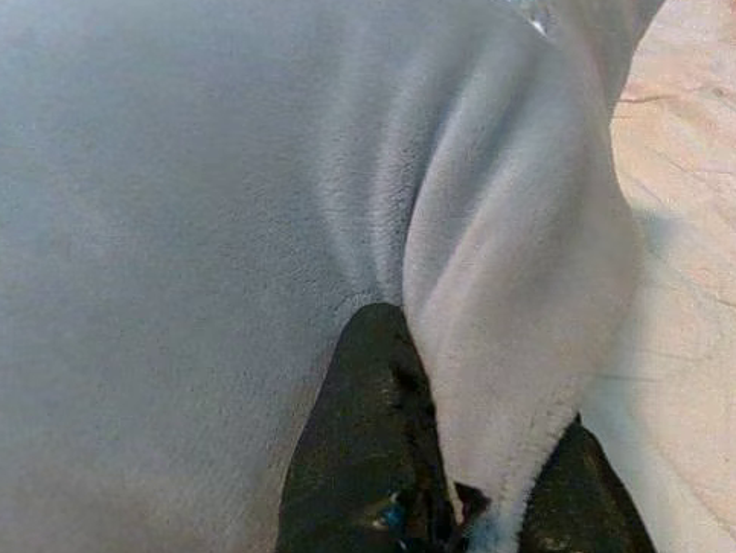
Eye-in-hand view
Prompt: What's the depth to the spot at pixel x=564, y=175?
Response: Around 9.7 cm

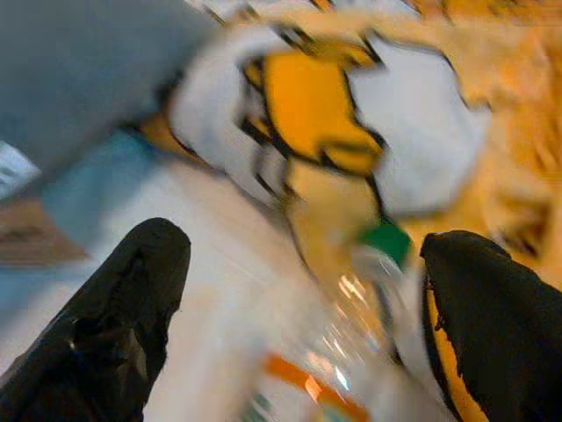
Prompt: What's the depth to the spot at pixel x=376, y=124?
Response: Around 19.1 cm

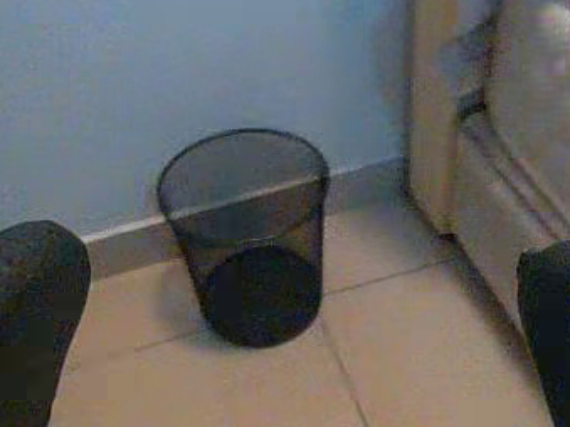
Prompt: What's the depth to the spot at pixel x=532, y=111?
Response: Around 81.3 cm

